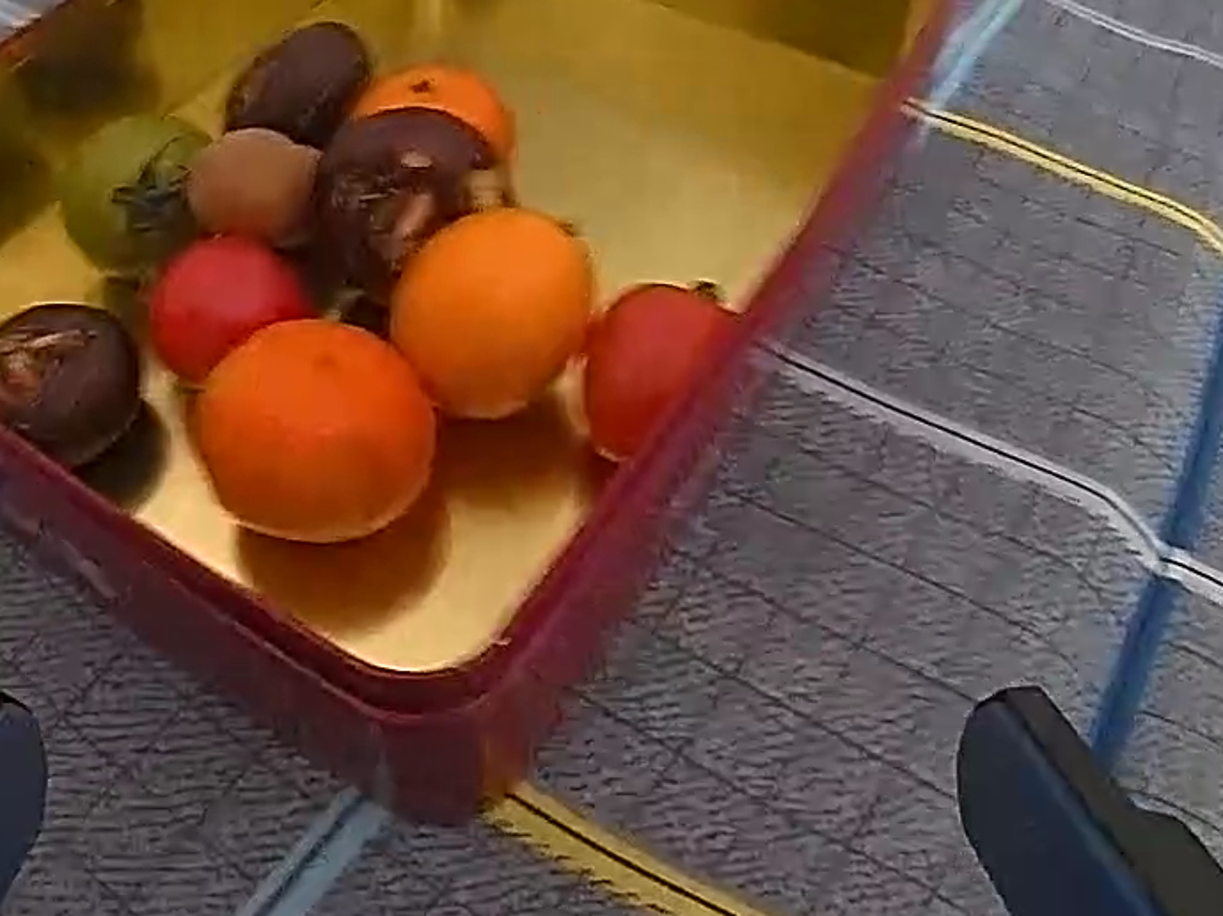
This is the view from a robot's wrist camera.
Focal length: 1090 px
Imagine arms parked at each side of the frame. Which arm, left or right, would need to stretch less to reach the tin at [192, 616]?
Left.
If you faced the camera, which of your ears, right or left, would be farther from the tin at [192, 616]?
Left.
